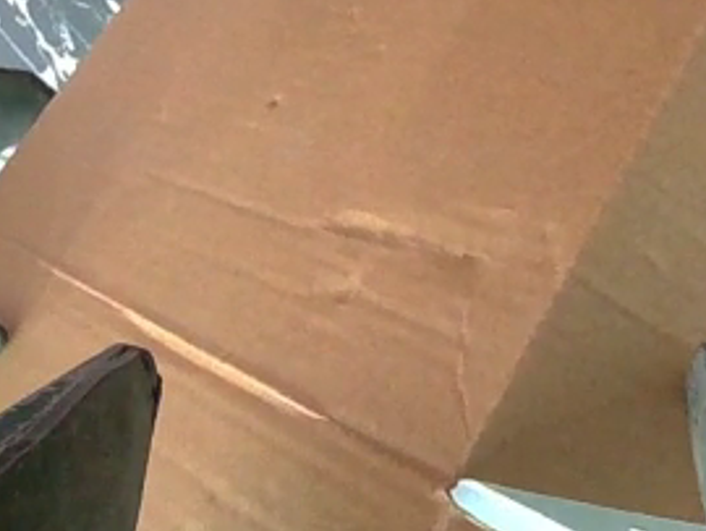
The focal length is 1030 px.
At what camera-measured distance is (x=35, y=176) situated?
0.252m

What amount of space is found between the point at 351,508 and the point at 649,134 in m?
0.072

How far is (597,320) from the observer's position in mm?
153

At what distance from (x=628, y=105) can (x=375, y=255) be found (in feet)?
0.158

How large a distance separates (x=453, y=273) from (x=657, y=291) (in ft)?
0.107

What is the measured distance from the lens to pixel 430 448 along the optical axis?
5.86 inches

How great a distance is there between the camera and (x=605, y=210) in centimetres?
15.1

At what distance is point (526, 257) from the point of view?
0.505 feet

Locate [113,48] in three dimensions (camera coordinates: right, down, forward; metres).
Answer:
(-0.060, -0.055, 0.262)

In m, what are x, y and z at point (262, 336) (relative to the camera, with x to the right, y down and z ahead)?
(-0.015, 0.012, 0.179)

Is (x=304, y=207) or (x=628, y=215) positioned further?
(x=304, y=207)

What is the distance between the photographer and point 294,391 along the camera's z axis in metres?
0.169

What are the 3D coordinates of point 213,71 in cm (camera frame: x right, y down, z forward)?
(-3.1, -4.3, 22.9)

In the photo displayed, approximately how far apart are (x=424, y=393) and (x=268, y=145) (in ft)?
0.236

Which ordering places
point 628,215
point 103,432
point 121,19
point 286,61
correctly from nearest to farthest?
point 103,432 < point 628,215 < point 286,61 < point 121,19

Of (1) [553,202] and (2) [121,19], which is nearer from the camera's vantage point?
(1) [553,202]

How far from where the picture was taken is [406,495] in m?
0.148

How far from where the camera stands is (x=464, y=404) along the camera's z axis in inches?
5.87

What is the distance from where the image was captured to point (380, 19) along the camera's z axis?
20.2cm

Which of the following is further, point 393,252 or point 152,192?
point 152,192

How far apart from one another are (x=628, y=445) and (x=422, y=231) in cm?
4.7

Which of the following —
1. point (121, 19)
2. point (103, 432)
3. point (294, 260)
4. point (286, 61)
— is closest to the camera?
point (103, 432)
